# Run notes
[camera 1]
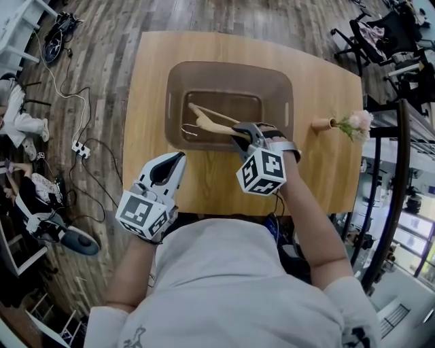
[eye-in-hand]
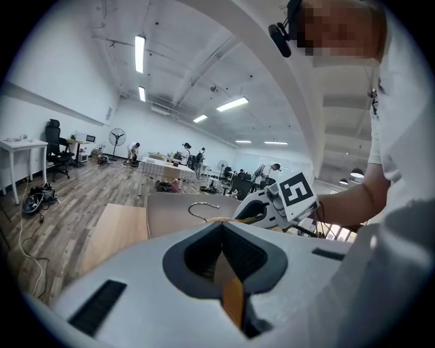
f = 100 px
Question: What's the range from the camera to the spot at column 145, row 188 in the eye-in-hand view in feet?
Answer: The distance from the camera to the spot at column 145, row 188 in the eye-in-hand view is 7.5 ft.

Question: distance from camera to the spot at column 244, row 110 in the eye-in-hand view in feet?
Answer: The camera sees the spot at column 244, row 110 in the eye-in-hand view at a depth of 12.4 ft.

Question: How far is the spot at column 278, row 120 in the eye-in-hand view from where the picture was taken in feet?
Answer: From the look of it, the spot at column 278, row 120 in the eye-in-hand view is 12.0 ft from the camera.

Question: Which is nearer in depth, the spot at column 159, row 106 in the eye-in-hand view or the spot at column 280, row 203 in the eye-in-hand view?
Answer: Comparing how far the spot at column 159, row 106 in the eye-in-hand view and the spot at column 280, row 203 in the eye-in-hand view are from the camera, the nearer is the spot at column 280, row 203 in the eye-in-hand view.

